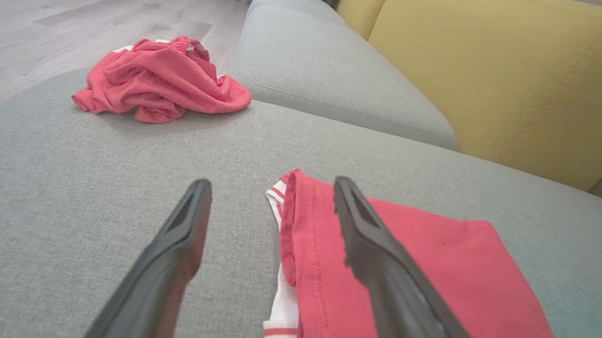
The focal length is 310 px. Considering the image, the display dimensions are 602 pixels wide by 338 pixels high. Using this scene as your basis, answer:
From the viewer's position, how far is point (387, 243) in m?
0.079

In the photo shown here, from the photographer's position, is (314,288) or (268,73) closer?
(314,288)

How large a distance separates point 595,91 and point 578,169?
196mm

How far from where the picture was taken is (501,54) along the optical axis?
755 mm

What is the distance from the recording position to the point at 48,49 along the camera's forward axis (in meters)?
1.140

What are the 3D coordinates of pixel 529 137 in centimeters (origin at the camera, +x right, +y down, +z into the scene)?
(48.3, -6.8, 69.0)

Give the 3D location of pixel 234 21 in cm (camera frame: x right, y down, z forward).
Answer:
(-55.7, -123.1, 250.5)

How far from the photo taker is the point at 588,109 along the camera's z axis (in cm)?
64.9

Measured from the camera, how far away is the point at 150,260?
0.228ft

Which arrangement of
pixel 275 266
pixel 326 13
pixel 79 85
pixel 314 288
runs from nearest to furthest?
1. pixel 314 288
2. pixel 275 266
3. pixel 79 85
4. pixel 326 13

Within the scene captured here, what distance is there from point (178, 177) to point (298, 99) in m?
0.422

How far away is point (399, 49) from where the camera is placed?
4.091 feet

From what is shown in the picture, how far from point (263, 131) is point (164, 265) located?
312mm

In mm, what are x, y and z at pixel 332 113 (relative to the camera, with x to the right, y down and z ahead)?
(66, -118, 669)

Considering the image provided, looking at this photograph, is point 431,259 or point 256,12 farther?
point 256,12

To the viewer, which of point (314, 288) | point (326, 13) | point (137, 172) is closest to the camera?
point (314, 288)

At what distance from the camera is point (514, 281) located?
9.92 inches

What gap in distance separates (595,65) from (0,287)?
2.935ft

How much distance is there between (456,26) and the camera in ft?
3.097

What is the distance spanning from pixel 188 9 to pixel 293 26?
180.2 cm

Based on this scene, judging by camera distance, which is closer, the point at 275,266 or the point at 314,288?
the point at 314,288

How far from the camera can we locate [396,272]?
0.237 feet

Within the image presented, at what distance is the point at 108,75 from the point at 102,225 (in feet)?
0.608
